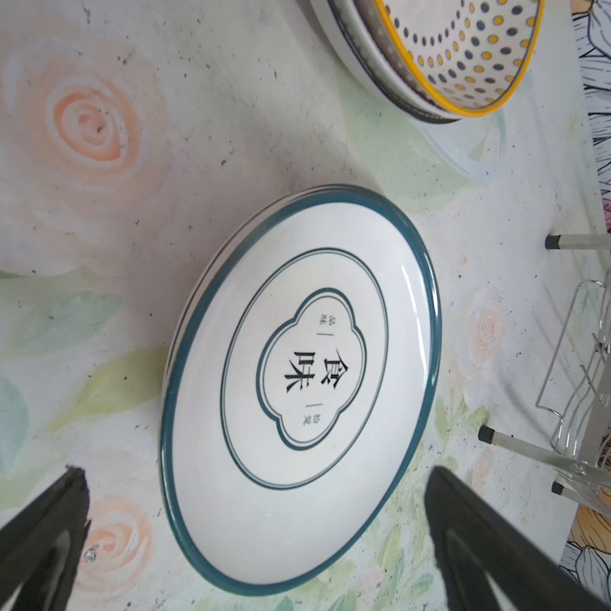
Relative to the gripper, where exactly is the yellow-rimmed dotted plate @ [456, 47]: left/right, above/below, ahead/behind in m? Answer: right by 0.128, up by 0.121, forward by 0.196
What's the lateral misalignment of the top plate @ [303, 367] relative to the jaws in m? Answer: right by 0.024
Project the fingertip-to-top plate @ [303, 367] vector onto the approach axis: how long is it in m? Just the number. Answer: 0.078
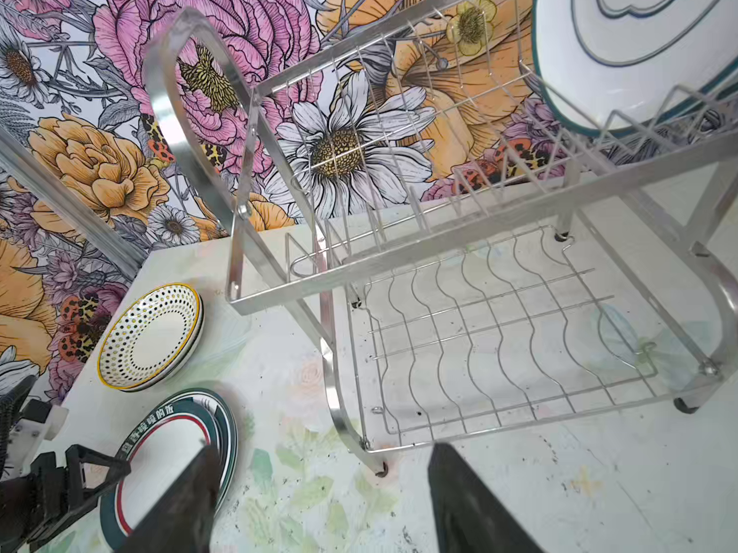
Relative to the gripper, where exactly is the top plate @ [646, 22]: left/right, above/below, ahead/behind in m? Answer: right by 0.183, up by 0.119, forward by 0.164
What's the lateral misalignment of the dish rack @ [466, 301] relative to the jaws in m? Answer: right by 0.206
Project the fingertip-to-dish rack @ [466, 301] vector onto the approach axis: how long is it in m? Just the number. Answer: 0.344
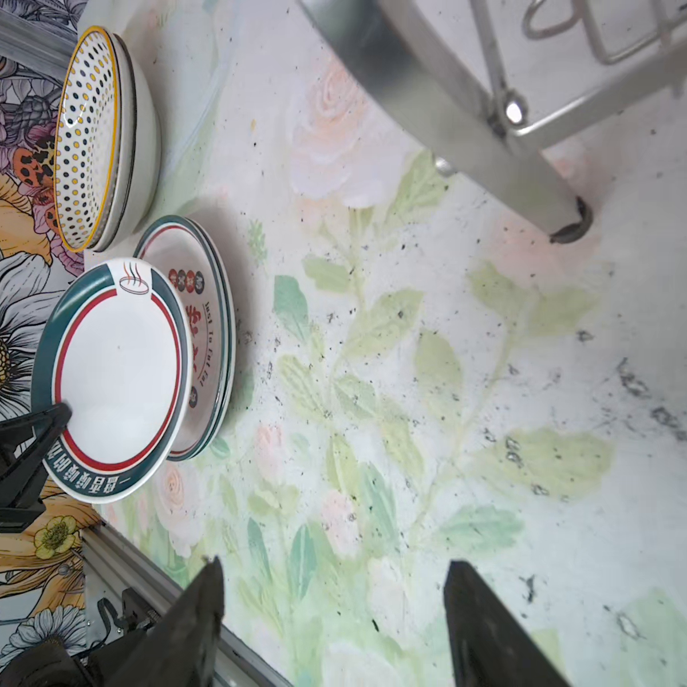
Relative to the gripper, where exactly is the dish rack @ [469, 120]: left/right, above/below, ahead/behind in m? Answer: right by 0.030, up by 0.094, forward by 0.033
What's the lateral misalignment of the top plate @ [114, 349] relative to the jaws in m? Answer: left by 0.186
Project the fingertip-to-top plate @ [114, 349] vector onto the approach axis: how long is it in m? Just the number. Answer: 0.242
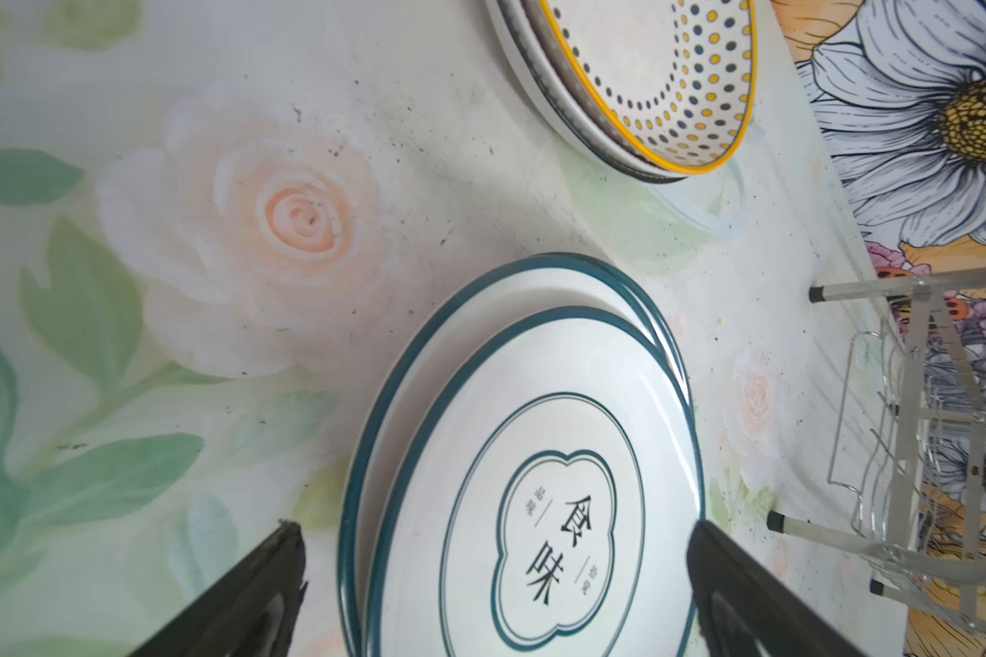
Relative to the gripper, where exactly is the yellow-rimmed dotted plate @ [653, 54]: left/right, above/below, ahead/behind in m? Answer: right by 0.096, up by 0.118, forward by 0.214
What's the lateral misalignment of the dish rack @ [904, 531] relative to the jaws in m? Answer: right by 0.311
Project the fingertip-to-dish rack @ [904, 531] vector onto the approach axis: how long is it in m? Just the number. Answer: 0.135
